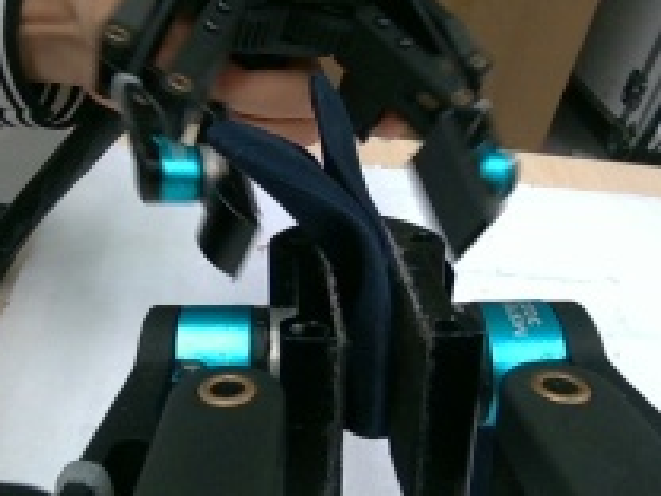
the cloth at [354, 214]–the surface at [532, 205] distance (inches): 19.6
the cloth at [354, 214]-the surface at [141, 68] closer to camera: cloth at [354, 214]
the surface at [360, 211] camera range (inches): 3.9
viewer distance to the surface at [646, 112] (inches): 82.9
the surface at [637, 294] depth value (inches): 19.2
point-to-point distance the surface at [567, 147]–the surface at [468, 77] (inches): 84.7
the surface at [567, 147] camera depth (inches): 88.0
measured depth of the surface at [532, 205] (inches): 22.4
